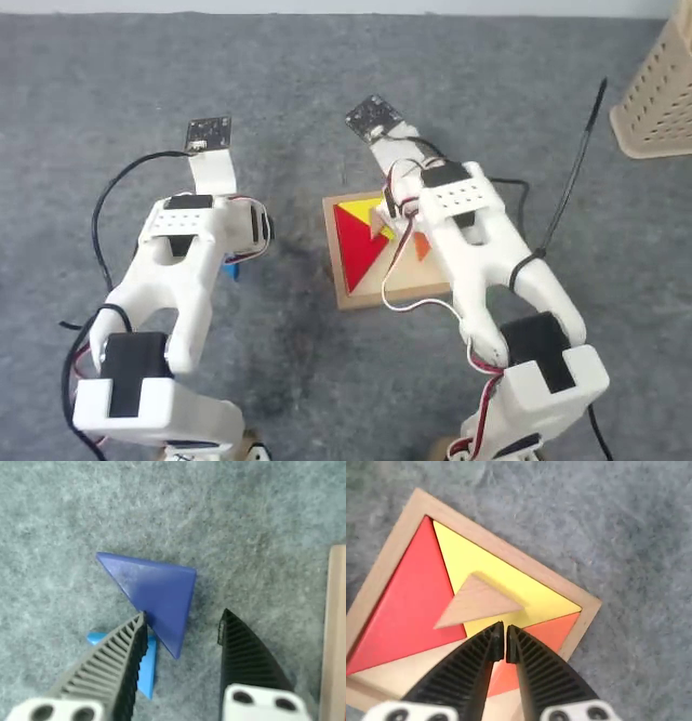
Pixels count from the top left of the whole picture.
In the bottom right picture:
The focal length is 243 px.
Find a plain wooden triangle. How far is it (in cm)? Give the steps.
Location: (478, 604)
Edges: (469, 575), (479, 618)
Span in pixels = √((479 − 469)² + (618 − 575)²) = 44 px
Physical span ≈ 2.5 cm
Distance from the camera = focal length × physical span ÷ span in pixels = 243 × 2.5 ÷ 44 = 13.8 cm
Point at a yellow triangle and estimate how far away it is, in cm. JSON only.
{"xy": [509, 580], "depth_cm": 14.2}
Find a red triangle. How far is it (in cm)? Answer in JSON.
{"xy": [406, 618], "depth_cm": 13.5}
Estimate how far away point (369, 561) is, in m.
0.137
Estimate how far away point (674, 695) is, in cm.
17.4
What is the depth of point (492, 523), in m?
0.143
